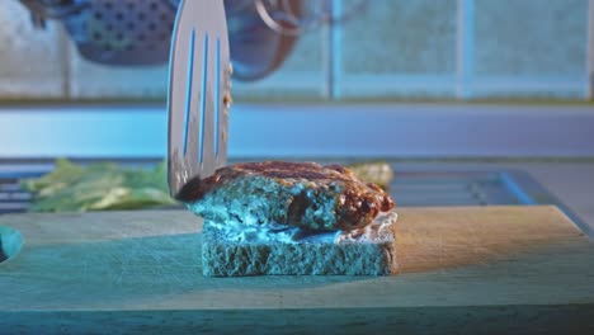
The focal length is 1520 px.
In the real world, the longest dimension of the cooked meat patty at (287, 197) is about 0.111 m.
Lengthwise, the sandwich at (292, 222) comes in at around 0.110 m.
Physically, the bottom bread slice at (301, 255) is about 0.102 m in length.
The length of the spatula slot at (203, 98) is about 0.072 m.
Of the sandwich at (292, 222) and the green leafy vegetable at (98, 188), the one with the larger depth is the green leafy vegetable.
